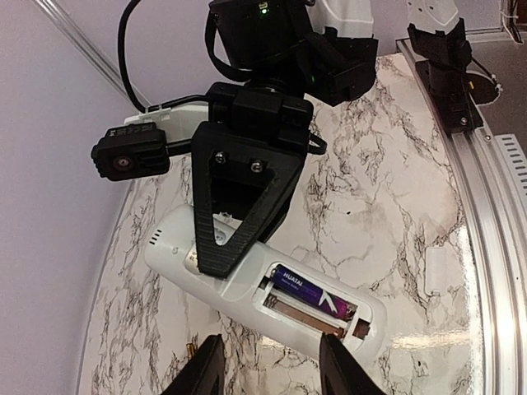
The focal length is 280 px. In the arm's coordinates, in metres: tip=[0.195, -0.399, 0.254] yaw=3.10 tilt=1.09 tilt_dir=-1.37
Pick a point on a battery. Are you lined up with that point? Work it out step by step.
Battery: pixel (286, 280)
Going straight down, the gripper lands at: (308, 354)
Error right in the picture ~ -0.005 m
Error up in the picture ~ 0.038 m
Picture right, in the arm's axes = (cos(yaw), sin(yaw)) = (cos(3.10), sin(3.10)) = (-0.999, 0.042)
Picture up, in the arm's axes = (-sin(yaw), cos(yaw)) = (-0.042, -0.999)
Move = error right * picture right + error up * picture up = -0.005 * (-0.999, 0.042) + 0.038 * (-0.042, -0.999) = (0.003, -0.038) m
New position = tip + move = (0.195, -0.399) + (0.003, -0.038) = (0.198, -0.437) m
Distance to move = sqrt(0.003**2 + (-0.038)**2) = 0.038 m
Lined up (within 0.02 m)? 0.038 >= 0.02, so no
